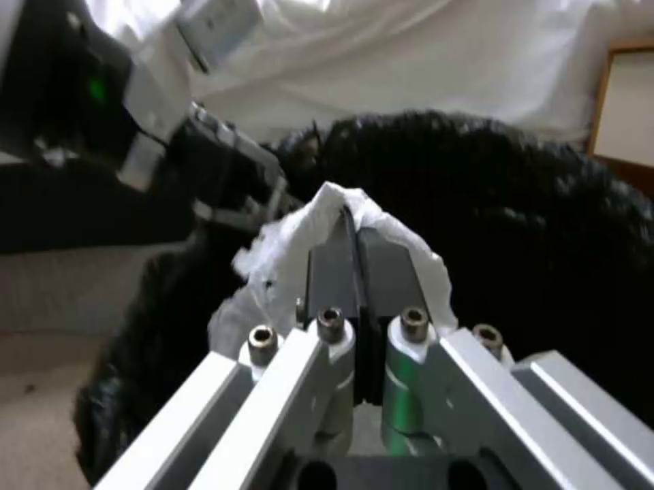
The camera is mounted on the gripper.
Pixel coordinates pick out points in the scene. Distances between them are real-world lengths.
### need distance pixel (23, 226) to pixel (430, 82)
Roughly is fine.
747 mm

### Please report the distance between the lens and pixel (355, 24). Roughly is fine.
537 mm

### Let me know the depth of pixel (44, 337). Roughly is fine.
723 mm

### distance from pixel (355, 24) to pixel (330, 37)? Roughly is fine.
47 mm

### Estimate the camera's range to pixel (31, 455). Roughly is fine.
497 mm

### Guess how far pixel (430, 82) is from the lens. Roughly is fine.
615 mm

